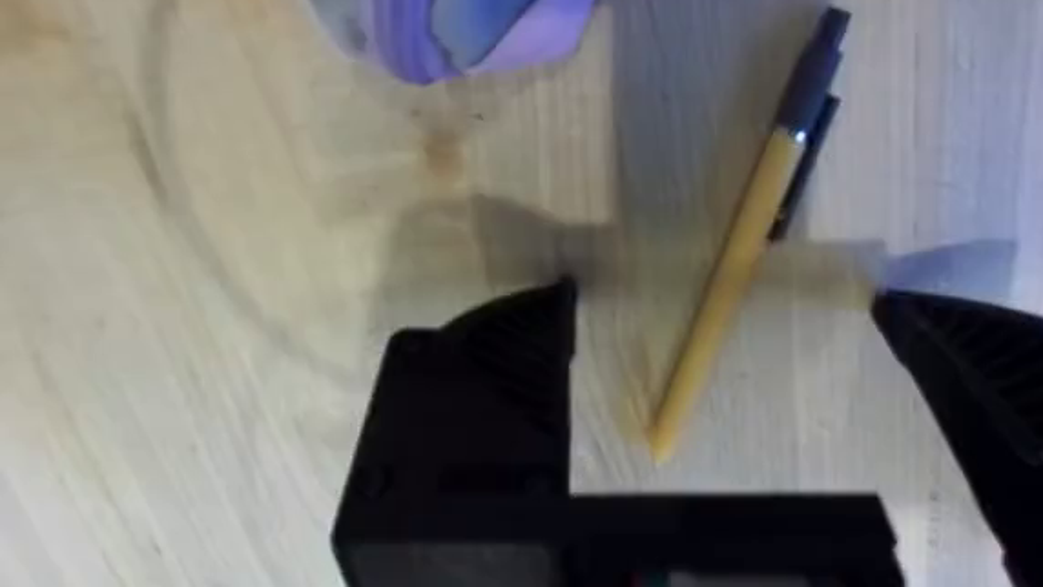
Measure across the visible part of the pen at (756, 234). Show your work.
Physical size: about 14.6 cm
Edge pixels: (666, 459), (846, 13)
Apparent size = sqrt((846 - 666)^2 + (459 - 13)^2) = 481 px
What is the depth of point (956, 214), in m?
0.198
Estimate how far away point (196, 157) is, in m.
0.193
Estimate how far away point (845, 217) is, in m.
0.198
